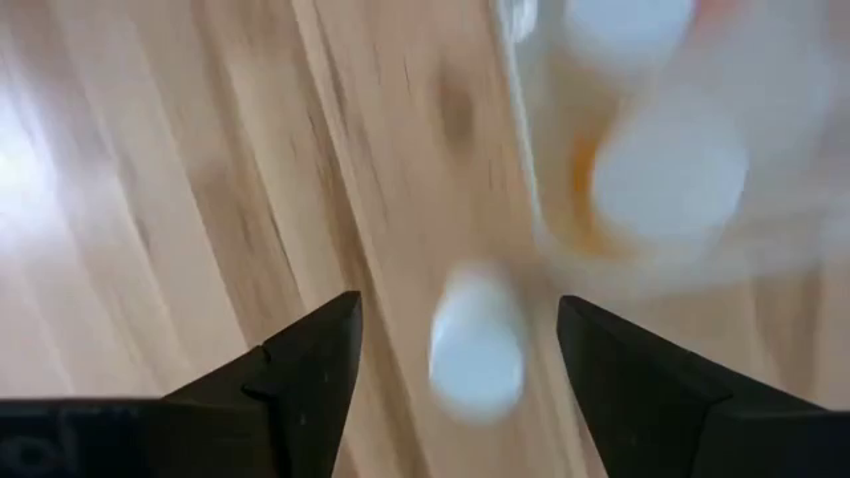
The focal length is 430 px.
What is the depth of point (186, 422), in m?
0.046
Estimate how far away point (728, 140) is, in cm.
13.5
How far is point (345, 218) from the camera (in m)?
0.230
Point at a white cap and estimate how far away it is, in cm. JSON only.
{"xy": [476, 372], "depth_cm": 15.9}
